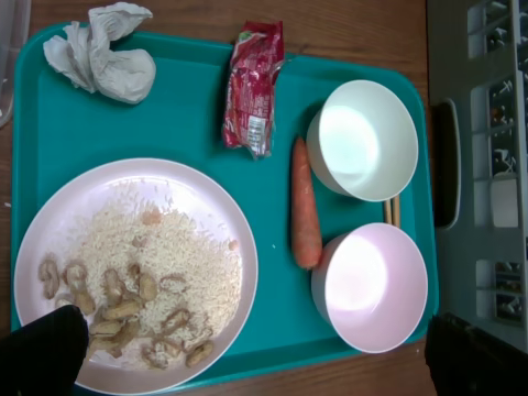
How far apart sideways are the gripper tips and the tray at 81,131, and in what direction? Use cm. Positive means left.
14.5
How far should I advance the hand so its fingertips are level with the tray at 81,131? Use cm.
21.9
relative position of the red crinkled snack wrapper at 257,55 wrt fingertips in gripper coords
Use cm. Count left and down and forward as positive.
-0.1, -4.6, 29.1
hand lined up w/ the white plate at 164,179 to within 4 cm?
Nope
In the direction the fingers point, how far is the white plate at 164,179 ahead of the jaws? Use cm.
20.9
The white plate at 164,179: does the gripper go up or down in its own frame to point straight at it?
down
